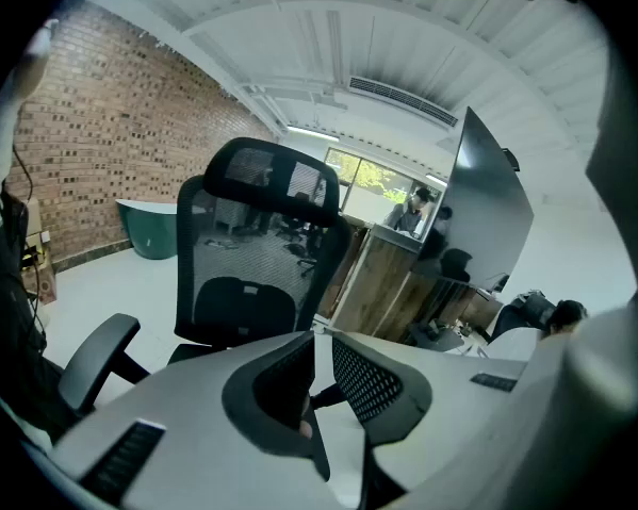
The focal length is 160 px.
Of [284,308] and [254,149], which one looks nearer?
[254,149]

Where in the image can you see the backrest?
(250,266)

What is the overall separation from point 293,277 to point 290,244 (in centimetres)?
9.2

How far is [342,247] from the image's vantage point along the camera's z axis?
1.360 ft

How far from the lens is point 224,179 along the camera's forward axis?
323mm

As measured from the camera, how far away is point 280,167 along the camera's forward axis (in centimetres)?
35.9

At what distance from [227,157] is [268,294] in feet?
1.200

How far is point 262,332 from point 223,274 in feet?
0.698

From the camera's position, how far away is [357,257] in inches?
46.90

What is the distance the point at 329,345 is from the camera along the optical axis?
4.199 feet

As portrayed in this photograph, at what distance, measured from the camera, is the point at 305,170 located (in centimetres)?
37.7

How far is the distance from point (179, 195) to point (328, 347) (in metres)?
1.398

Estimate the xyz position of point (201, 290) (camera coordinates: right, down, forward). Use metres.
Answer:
(-0.306, 0.094, 0.366)

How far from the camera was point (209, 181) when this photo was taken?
31.1 centimetres

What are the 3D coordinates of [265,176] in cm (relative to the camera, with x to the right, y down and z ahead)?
(-13.0, -19.1, 35.6)

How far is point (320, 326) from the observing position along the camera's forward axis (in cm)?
130.7
